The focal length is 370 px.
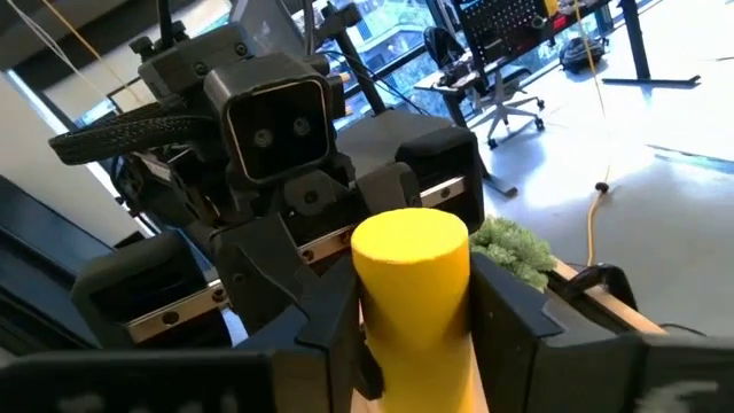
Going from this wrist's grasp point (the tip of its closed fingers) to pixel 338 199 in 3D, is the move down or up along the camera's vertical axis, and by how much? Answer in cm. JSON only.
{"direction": "up", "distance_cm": 2.3}

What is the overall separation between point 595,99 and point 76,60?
405.3 cm

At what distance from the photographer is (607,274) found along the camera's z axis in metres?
0.48

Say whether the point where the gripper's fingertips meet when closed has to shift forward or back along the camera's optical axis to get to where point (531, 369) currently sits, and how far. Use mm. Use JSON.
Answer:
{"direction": "back", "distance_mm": 46}

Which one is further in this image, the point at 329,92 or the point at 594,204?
the point at 594,204

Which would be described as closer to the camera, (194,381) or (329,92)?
(194,381)

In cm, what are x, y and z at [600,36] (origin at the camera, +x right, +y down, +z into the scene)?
(214.9, -163.1, 351.3)

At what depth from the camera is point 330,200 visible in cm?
18.9

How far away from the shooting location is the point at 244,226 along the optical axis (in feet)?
0.50

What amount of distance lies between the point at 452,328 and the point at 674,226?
198.2cm

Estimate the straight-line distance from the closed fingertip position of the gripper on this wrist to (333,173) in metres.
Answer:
0.10

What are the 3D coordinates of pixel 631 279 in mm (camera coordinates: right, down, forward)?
(1043, 290, 1501)

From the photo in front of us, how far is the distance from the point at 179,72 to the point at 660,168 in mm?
2373

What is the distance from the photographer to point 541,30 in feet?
6.85

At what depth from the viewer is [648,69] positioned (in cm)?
276.3

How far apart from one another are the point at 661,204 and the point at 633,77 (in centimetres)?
164.2

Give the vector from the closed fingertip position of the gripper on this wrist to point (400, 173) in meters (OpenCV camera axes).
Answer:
(0.003, -0.035, 0.076)

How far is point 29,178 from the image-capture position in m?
2.73

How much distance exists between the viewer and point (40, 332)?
2.18 metres

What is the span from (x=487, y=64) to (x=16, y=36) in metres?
3.30

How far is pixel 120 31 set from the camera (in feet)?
9.49

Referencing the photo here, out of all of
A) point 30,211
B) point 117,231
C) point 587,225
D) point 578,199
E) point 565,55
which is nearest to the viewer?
point 587,225

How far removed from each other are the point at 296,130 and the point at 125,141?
3.57 inches

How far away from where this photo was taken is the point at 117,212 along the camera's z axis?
2.98m

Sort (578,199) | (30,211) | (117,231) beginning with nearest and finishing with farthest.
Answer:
(578,199)
(30,211)
(117,231)

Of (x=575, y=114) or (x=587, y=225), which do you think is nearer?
(x=587, y=225)

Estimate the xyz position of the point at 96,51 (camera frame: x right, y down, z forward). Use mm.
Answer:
(-2148, -1213, 2859)
